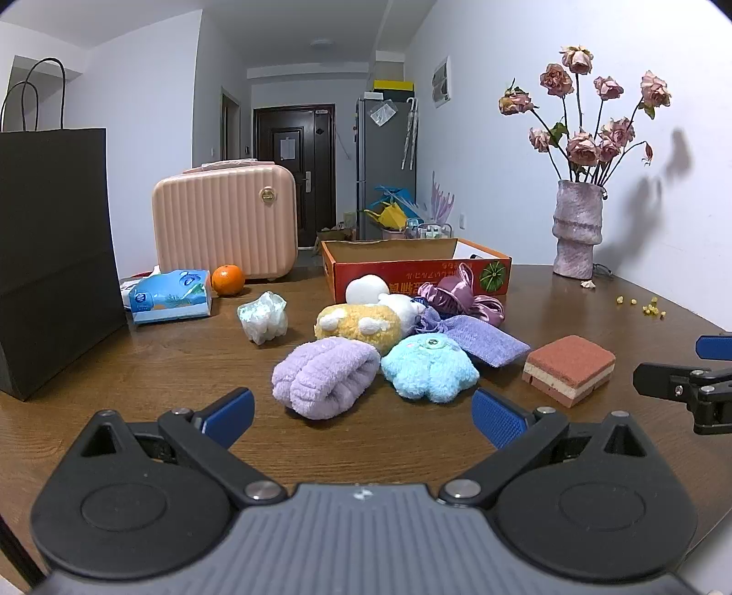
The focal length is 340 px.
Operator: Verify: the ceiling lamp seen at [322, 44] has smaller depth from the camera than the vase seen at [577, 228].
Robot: Nope
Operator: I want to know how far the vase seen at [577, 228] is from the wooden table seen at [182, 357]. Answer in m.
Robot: 0.827 meters
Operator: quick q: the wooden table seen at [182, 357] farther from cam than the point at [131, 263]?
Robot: Nope
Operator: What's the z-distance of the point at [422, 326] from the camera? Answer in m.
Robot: 0.405 meters
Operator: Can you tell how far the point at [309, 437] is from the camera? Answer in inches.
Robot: 10.3 inches
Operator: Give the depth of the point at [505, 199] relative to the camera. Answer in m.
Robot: 1.479 meters
